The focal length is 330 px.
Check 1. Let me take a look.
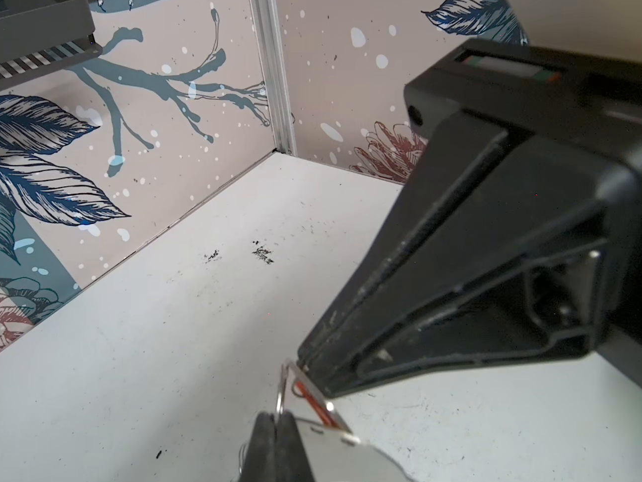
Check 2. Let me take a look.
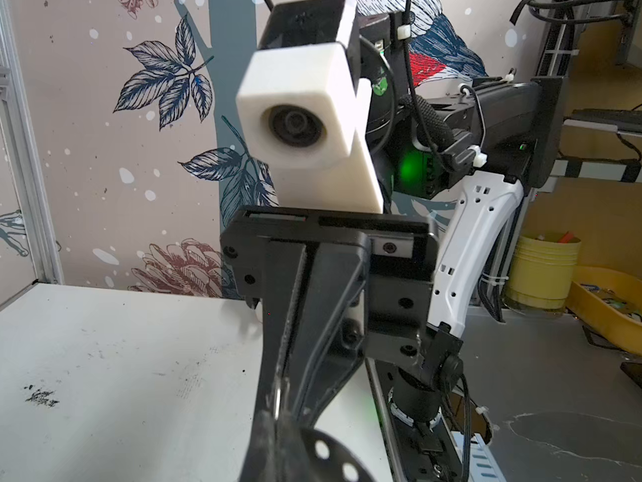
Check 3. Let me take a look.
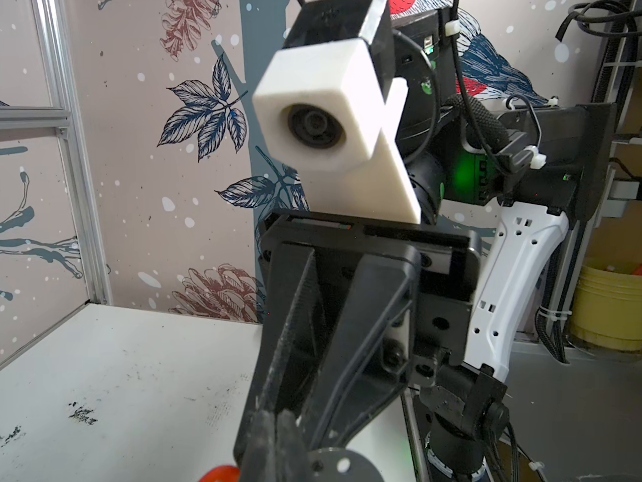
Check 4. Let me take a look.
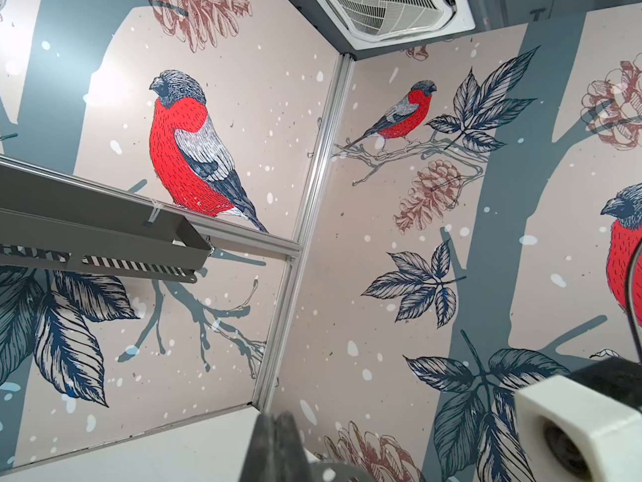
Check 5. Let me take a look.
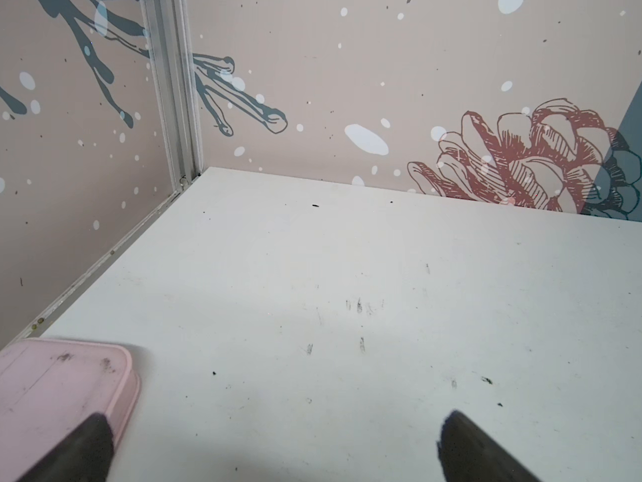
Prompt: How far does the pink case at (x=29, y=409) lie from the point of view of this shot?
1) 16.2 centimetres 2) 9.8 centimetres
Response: 1) 16.2 centimetres

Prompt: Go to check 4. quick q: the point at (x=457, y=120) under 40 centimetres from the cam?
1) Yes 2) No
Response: 2) No

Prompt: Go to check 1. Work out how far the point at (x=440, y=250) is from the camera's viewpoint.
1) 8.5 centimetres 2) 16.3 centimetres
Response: 1) 8.5 centimetres

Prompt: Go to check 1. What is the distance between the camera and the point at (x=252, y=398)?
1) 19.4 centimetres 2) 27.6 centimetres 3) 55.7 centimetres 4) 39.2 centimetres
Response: 4) 39.2 centimetres

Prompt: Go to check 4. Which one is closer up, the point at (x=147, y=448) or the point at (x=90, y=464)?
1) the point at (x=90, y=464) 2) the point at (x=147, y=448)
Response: 1) the point at (x=90, y=464)

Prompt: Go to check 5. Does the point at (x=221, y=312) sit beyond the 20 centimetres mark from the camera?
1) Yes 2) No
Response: 1) Yes

